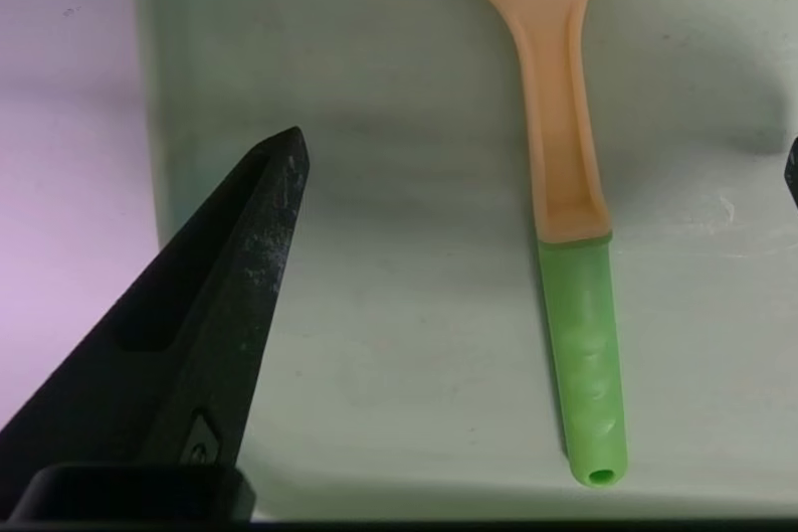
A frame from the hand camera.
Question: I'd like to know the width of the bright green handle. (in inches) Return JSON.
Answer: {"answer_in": 0.6}

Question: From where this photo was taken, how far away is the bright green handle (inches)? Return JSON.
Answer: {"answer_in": 5.2}

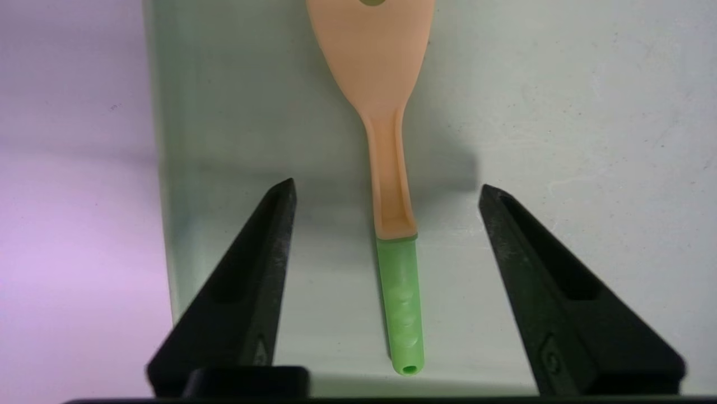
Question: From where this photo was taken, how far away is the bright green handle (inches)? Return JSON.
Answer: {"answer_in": 5.2}

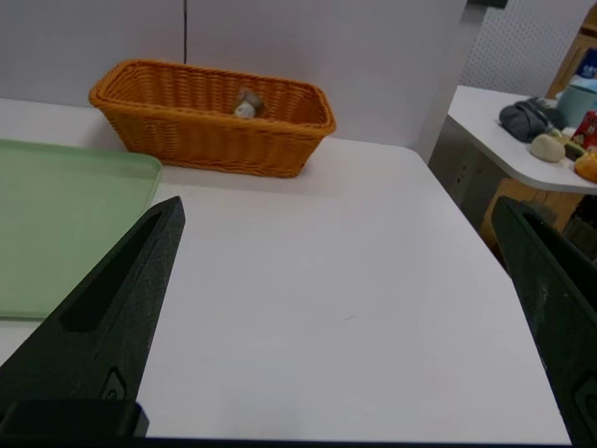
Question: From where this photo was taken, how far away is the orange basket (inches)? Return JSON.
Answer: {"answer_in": 18.9}

